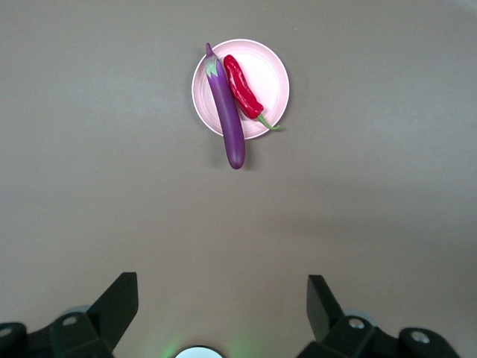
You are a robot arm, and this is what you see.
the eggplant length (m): 0.243
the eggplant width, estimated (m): 0.038
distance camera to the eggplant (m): 0.559
